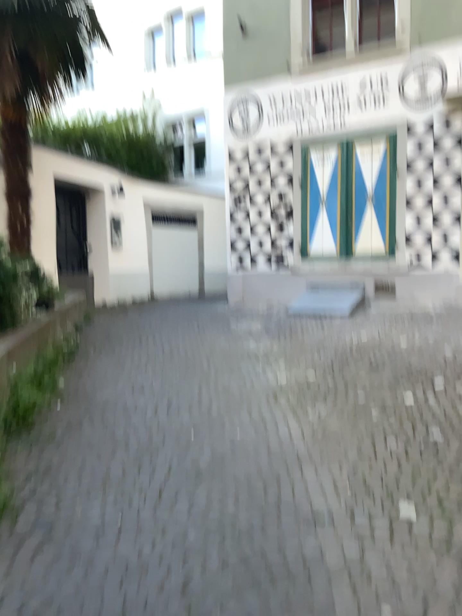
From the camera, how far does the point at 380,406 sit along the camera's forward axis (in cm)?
358

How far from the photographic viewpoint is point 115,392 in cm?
392

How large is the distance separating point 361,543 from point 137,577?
0.89 m

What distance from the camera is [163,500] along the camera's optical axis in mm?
2369

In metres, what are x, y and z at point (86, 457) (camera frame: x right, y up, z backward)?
(-0.77, -0.84, -2.77)

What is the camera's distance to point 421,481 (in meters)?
2.53

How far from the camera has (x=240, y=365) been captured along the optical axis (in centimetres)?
482

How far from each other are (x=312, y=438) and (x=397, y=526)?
98cm

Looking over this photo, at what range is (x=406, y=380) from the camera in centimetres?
412

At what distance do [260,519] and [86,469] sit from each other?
95cm

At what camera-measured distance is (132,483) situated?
8.23 feet

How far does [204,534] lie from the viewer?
2.13m

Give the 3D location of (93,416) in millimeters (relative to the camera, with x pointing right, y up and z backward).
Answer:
(-893, -755, -3381)

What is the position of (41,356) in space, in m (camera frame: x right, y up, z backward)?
(-1.53, -0.45, -4.18)

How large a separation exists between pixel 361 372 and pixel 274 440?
1.61 m

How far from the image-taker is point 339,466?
8.99ft

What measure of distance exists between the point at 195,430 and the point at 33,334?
1.88 meters

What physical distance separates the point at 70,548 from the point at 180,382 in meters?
2.24
